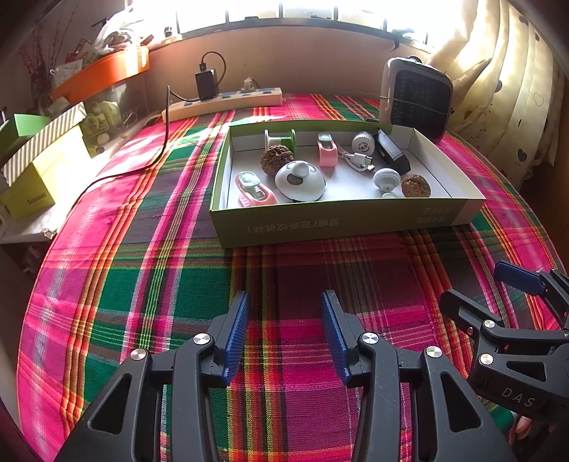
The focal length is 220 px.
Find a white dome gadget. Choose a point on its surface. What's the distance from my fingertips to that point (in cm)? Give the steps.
Where the fingertips would meet: at (284, 298), depth ~ 13.1 cm
White dome gadget: at (299, 180), depth ~ 16.9 cm
Forward = object depth - fingertip depth = 16.9 - 13.1 = 3.8 cm
Right of the fingertips ~ 1.2 cm
Down from the fingertips ~ -8.3 cm
Distance = sqrt(forward**2 + right**2 + down**2) = sqrt(3.8**2 + 1.2**2 + (-8.3)**2) = 9.2 cm
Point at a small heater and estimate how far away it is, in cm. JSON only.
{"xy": [415, 92], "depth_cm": 21.7}
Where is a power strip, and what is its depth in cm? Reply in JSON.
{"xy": [263, 97], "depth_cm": 35.6}
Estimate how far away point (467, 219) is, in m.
0.153
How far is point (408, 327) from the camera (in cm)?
11.2
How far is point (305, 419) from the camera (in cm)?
8.4
